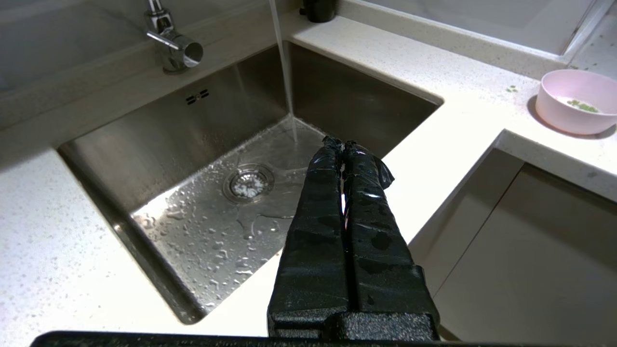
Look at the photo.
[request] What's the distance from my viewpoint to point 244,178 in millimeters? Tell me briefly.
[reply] Relative to the camera, point 244,178 sits at a depth of 706 mm.
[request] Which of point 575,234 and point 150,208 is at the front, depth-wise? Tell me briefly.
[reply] Comparing how far point 575,234 and point 150,208 are from the camera, the nearer is point 575,234.
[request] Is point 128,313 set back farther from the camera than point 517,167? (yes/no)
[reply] no
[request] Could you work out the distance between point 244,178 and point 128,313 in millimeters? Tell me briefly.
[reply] From point 244,178 to point 128,313 it is 425 mm.
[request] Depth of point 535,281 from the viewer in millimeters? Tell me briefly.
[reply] Point 535,281 appears at a camera distance of 611 mm.
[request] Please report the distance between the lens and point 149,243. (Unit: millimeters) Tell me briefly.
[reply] Point 149,243 is at a depth of 584 mm.
